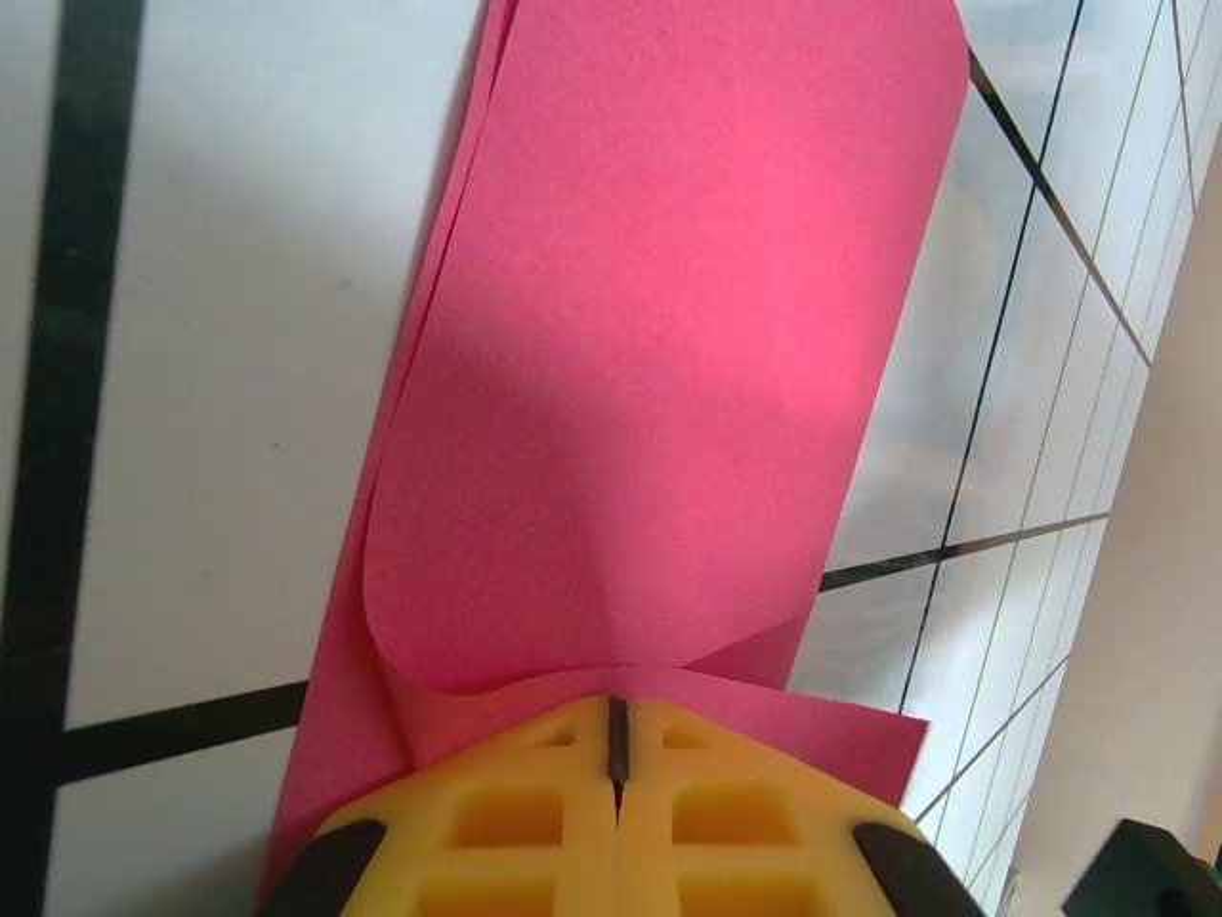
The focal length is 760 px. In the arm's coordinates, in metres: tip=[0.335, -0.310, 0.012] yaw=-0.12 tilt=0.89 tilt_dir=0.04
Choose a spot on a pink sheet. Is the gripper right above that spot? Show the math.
Pink sheet: pixel (659, 291)
Going straight down, the gripper lands at: (595, 725)
Gap right in the image ≈ 0.012 m
Gap up in the image ≈ 0.054 m
Image right, in the arm's axes = (cos(yaw), sin(yaw)) = (cos(-0.12), sin(-0.12)) = (0.993, -0.120)
Image up, in the arm's axes = (-sin(yaw), cos(yaw)) = (0.120, 0.993)
Move = gap right × image right + gap up × image up = 0.012 × (0.993, -0.120) + 0.054 × (0.120, 0.993) = (0.018, 0.052) m
New position = tip + move = (0.335, -0.310) + (0.018, 0.052) = (0.353, -0.258) m
Length of the move = √(0.018² + 0.052²) = 0.055 m
Lined up (within 0.02 m)? 0.055 ≥ 0.02, so no
